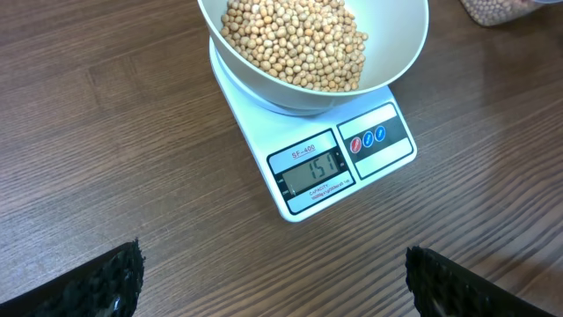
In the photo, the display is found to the right of the gripper.
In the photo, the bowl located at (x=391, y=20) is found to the right of the gripper.
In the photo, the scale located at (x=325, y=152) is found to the right of the gripper.
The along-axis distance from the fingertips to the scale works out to 16.1 centimetres.
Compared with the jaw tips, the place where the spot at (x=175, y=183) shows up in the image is higher.
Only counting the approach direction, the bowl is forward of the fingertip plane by 19.3 centimetres.
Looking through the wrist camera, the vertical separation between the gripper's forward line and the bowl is 7.2 centimetres up.
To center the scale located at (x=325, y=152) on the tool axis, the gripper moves 4.0 centimetres right and 3.5 centimetres down.
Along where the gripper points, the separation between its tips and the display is 15.2 centimetres.
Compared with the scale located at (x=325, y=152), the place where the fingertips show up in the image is lower.
